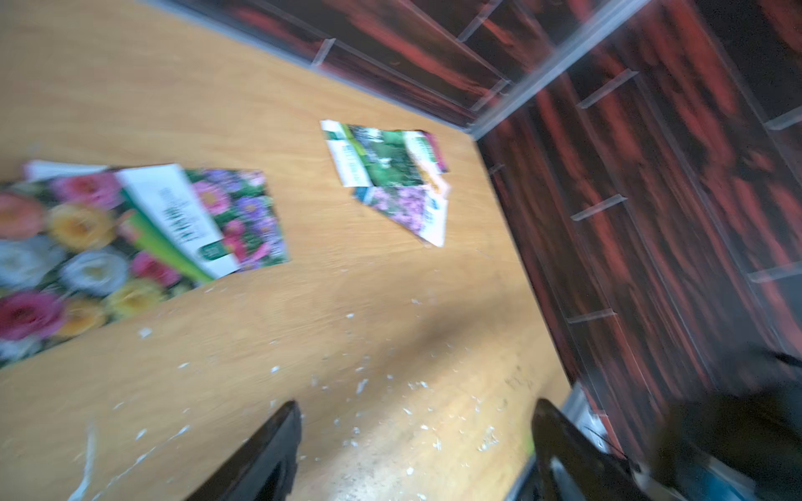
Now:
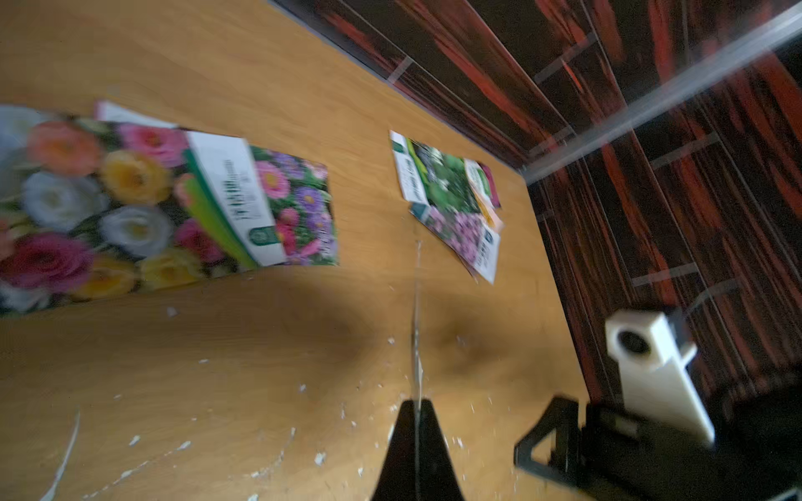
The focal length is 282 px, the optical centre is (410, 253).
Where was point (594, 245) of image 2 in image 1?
[538, 190]
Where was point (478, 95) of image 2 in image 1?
[407, 65]
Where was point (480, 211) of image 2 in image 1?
[424, 180]
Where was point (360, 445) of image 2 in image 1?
[332, 402]
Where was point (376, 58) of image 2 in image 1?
[295, 44]
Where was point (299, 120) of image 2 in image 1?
[227, 132]
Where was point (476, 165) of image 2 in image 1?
[418, 135]
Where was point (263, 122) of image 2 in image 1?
[191, 143]
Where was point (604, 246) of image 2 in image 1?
[546, 189]
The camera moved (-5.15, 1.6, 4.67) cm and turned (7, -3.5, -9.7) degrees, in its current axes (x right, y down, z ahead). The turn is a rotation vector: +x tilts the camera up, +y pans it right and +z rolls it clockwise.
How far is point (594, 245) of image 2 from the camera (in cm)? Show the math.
Match in image 1: (538, 190)
Lens distortion: small
With the camera's turn undone = (538, 190) rotated by (-7, 3.5, 9.7) degrees = (563, 248)
Parallax in x = 563 − 594 = -31 px
Pixels from centre = 563 − 410 = 153 px
Depth = (focal length × move right − pixels from centre × move ahead) / parallax = (282 × (-5.15) − 153 × 4.67) / (-31) = (-1452.3 − 714.51) / (-31) = -2166.81 / (-31) = 69.9 cm
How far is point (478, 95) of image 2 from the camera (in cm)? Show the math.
Match in image 1: (407, 65)
Lens distortion: small, but non-square pixels can throw off triangulation
Depth ≈ 56.9 cm
